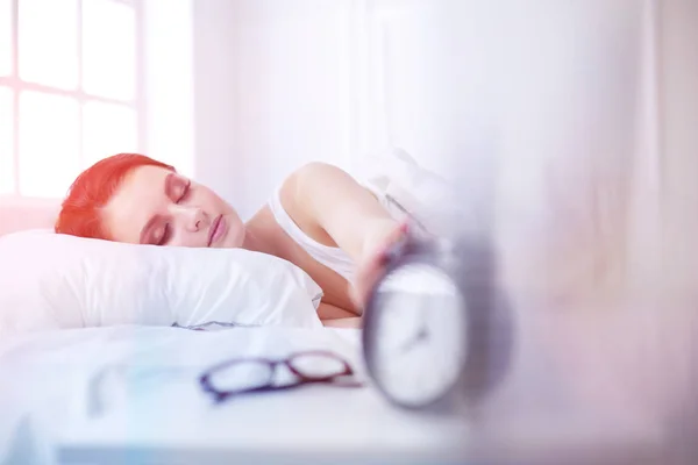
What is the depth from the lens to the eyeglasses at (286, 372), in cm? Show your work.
Edges: (199, 385), (346, 361)
Real size across the view ≈ 11.1 cm
Size in the image = √((346 − 199)² + (385 − 361)²) = 149 px
Focal length ≈ 600 px
Distance = focal length × real size / size in the image = 600 × 11.1 / 149 = 44.7 cm
